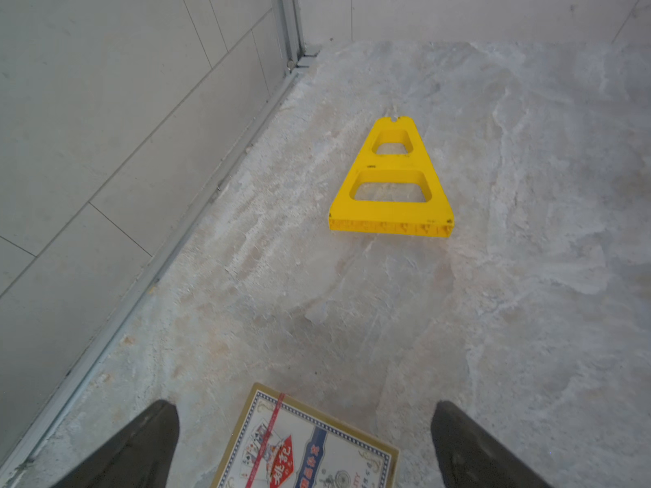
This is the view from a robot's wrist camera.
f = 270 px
Of the point at column 516, row 385 and the point at column 402, row 181, the one in front from the camera's view is the point at column 516, row 385.
The point at column 7, row 376 is at a depth of 202 mm.
The depth of the point at column 223, row 335 is 193 mm.
Seen from the camera, the point at column 106, row 83 lies at a depth of 218 mm.
